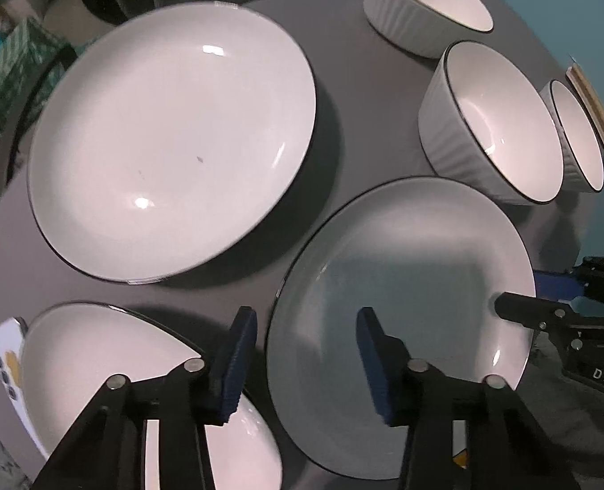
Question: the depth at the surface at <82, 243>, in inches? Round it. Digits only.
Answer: 4

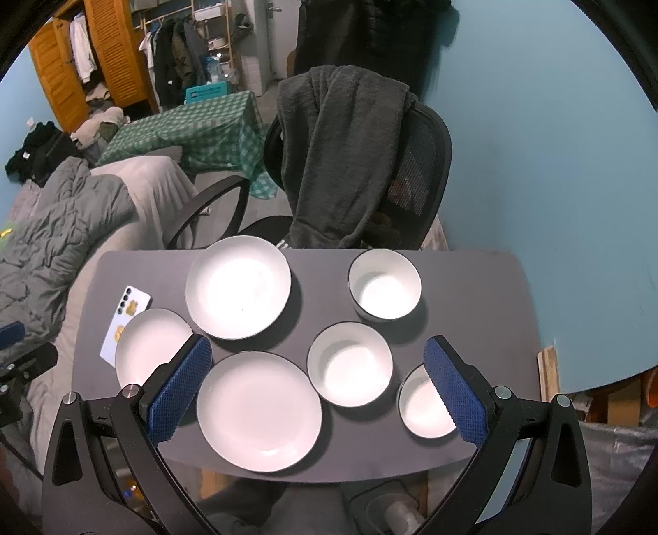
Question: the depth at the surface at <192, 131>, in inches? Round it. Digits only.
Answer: 44

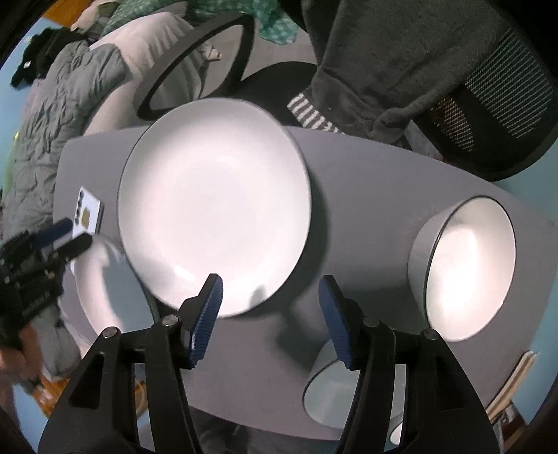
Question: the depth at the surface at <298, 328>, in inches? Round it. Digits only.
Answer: 7

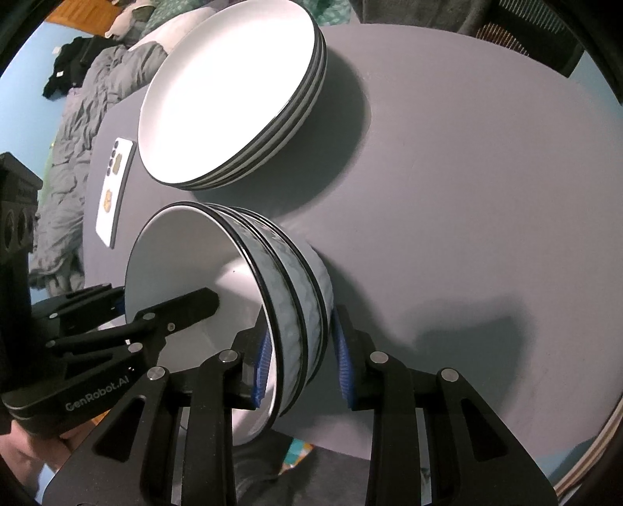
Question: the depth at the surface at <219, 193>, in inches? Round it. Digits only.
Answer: 7

